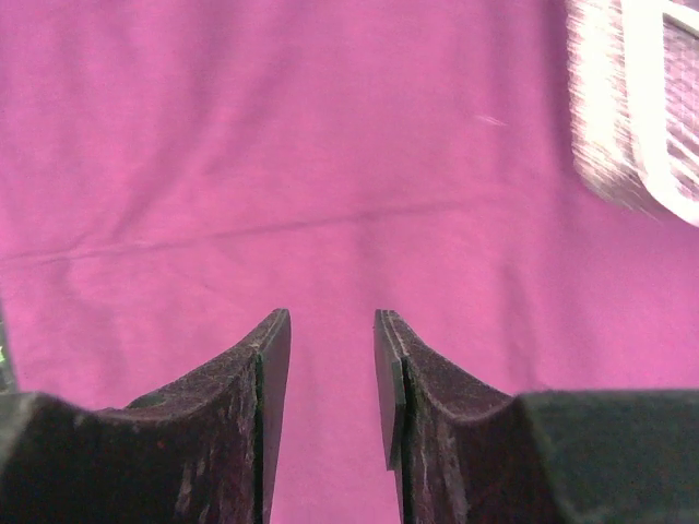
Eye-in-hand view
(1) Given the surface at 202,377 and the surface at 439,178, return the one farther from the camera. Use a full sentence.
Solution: Comparing the surface at 439,178 and the surface at 202,377, the more distant object is the surface at 439,178.
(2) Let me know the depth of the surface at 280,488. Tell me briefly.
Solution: The depth of the surface at 280,488 is 254 millimeters.
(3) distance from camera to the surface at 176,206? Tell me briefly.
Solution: The surface at 176,206 sits 240 millimeters from the camera.
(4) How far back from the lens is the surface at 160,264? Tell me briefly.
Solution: The surface at 160,264 sits 245 millimeters from the camera.
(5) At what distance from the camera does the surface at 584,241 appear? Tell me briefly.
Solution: The surface at 584,241 is at a depth of 228 millimeters.
